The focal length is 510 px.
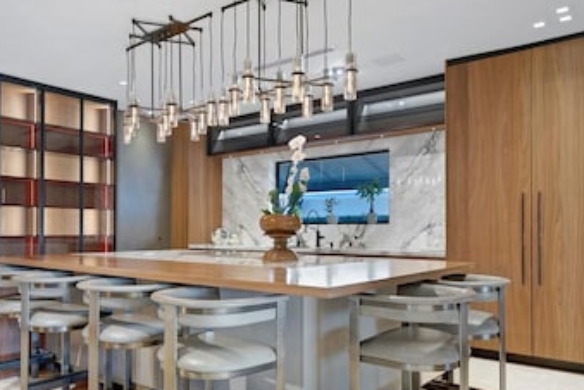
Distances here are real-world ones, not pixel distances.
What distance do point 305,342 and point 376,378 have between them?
63 centimetres

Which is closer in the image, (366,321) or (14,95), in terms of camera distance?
(366,321)

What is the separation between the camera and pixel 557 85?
4.26m

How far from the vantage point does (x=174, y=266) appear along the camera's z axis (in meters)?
2.85

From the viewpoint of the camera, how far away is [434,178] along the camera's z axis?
18.2ft

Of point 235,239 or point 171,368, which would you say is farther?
point 235,239

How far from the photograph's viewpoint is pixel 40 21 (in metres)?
3.89

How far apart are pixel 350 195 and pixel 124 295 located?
4.03 meters

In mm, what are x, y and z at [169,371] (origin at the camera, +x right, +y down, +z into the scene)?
(-496, 714, 1967)

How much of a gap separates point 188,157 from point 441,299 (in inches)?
214

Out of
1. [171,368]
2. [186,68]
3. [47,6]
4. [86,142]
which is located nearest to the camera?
[171,368]

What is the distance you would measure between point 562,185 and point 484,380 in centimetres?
168

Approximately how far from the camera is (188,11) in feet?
12.1

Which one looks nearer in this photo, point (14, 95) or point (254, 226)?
point (14, 95)

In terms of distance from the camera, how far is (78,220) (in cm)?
585

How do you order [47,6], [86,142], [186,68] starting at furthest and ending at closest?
[86,142] → [186,68] → [47,6]

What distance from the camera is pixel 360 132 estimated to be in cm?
585

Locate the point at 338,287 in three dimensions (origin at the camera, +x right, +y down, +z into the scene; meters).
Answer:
(0.18, 0.36, 1.96)

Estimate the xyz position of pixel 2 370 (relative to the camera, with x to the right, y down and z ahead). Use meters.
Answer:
(-2.27, 1.37, 3.75)

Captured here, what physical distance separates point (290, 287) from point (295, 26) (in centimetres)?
266

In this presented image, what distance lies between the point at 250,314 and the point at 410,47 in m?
3.29

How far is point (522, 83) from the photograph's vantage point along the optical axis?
4.41 meters

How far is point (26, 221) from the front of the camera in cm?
538
